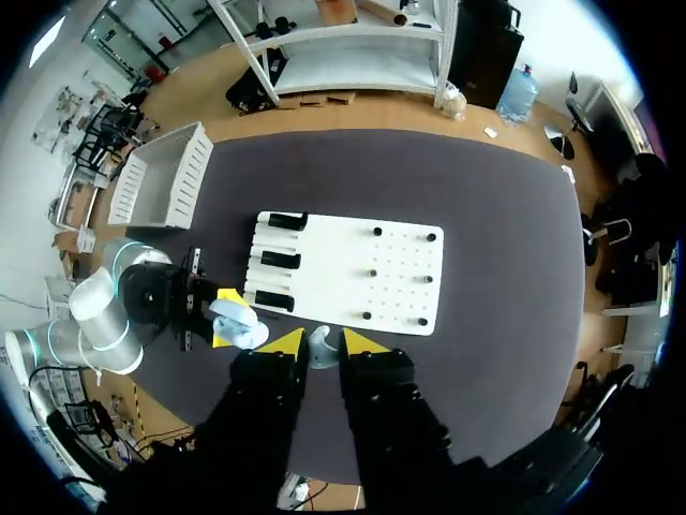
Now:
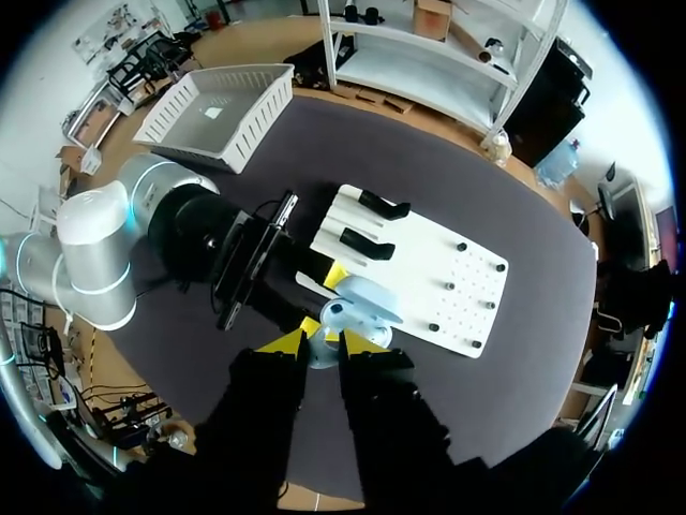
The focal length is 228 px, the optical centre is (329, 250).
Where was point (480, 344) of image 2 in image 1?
[427, 321]
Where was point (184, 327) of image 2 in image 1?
[185, 360]
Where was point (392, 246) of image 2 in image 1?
[299, 255]
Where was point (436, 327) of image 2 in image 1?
[369, 315]
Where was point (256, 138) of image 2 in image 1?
[192, 196]
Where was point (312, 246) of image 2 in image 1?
[248, 272]
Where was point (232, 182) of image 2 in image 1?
[186, 238]
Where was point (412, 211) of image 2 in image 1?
[318, 216]
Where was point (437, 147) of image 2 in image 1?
[340, 141]
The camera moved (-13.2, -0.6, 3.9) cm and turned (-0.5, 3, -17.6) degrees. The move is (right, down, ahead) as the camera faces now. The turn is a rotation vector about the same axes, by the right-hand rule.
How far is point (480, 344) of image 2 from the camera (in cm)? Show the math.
In image 1: (427, 321)
Lens distortion: too large to triangulate
Depth: about 24.9 cm
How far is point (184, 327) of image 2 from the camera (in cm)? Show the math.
In image 1: (185, 360)
Lens distortion: too large to triangulate
Depth: about 30.2 cm
